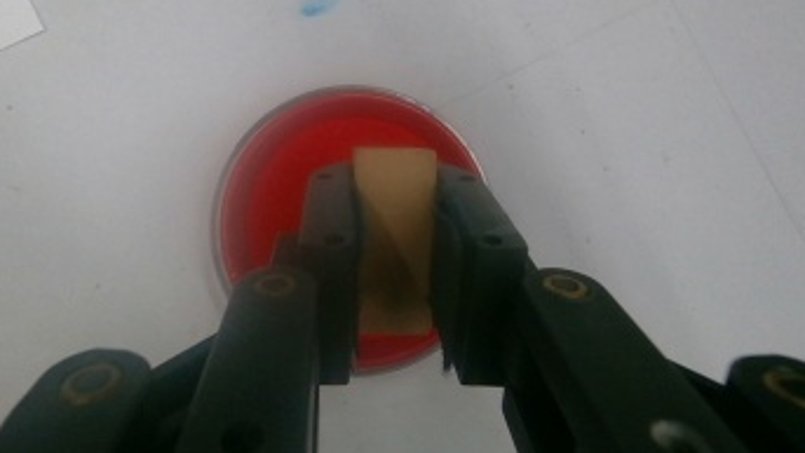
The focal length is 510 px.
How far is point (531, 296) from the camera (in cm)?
7.0
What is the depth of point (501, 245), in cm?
7.5
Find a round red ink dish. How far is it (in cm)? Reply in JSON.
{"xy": [336, 118], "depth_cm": 14.6}
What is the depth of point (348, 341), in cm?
7.8
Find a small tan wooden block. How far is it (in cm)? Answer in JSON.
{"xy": [393, 170], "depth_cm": 9.8}
